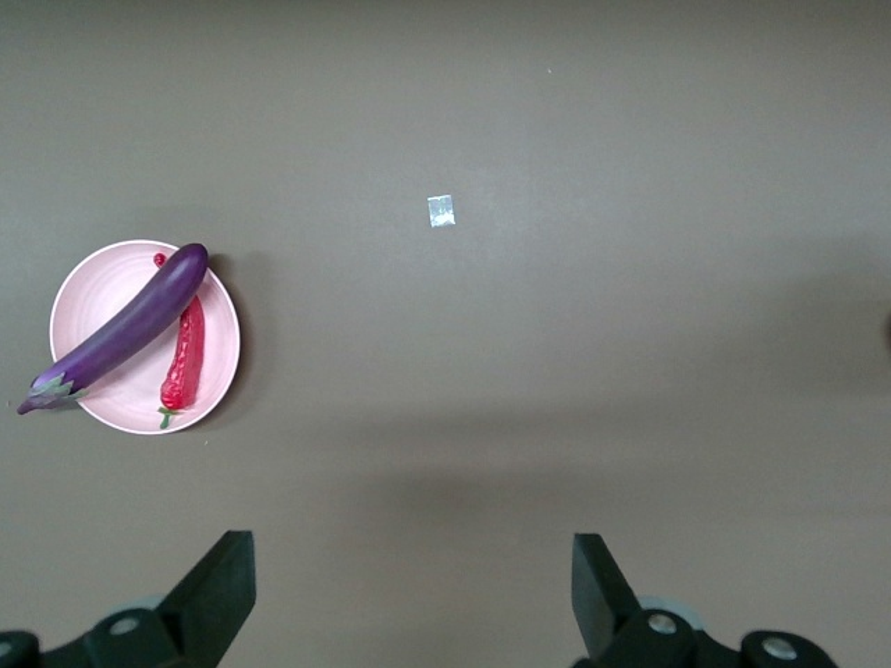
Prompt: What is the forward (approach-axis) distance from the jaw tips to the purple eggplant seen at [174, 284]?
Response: 13.8 in.

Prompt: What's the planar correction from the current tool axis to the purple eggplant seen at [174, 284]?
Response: 9.8 in to the left, 3.3 in up.

